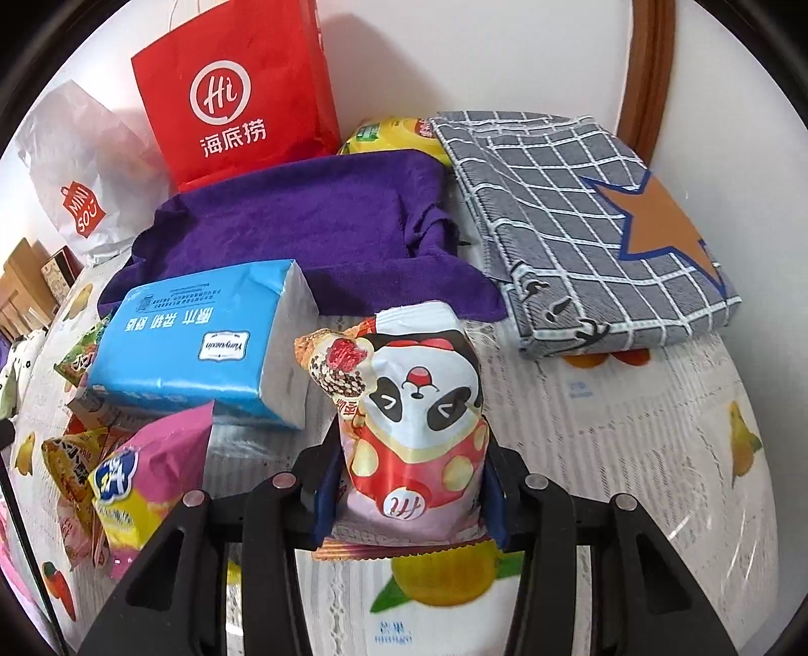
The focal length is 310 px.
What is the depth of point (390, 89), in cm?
32.8
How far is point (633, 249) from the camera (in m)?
0.217
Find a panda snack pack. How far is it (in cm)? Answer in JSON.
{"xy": [419, 424], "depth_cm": 7.8}
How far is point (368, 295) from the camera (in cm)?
19.6
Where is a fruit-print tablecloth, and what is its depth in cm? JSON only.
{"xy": [632, 429], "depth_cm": 15.2}
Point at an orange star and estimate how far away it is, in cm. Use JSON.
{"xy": [658, 220], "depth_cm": 22.4}
